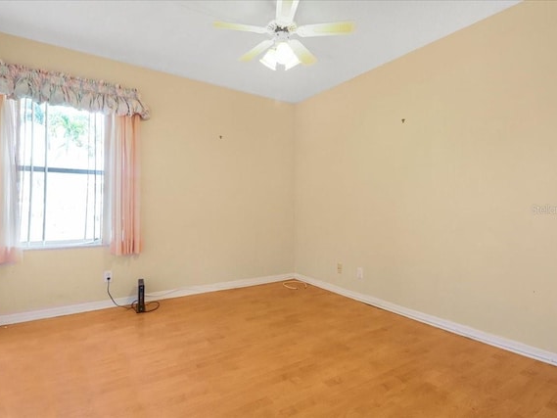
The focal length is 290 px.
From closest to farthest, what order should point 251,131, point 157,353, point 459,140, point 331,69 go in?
point 157,353, point 459,140, point 331,69, point 251,131

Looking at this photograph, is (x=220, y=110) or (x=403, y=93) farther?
(x=220, y=110)

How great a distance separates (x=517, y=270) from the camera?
236 centimetres

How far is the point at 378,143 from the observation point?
339 centimetres

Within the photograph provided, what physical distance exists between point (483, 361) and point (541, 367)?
0.37 meters

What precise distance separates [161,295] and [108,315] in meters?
0.63

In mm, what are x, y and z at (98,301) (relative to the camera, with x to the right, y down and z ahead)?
(-1934, 996, 3046)

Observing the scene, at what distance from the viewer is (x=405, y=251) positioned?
310cm

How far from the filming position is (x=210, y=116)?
3.79 metres

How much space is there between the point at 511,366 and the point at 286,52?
2.91m

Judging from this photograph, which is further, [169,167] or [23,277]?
[169,167]

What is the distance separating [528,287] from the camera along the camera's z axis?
90.9 inches

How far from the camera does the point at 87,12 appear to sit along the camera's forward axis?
2.35 m

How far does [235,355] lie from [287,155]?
3089 mm

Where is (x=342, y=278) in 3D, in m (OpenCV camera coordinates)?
(0.81, 0.90, 3.79)

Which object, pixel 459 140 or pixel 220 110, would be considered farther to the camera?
pixel 220 110

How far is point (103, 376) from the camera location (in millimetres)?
1872

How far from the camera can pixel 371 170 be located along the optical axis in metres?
3.47

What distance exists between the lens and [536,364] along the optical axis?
7.13ft

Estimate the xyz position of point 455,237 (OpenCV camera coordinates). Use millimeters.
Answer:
(1608, 258, 2719)

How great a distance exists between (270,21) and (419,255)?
8.47 ft

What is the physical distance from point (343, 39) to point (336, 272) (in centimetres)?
268

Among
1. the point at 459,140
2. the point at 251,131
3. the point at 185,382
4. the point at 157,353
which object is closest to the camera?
the point at 185,382
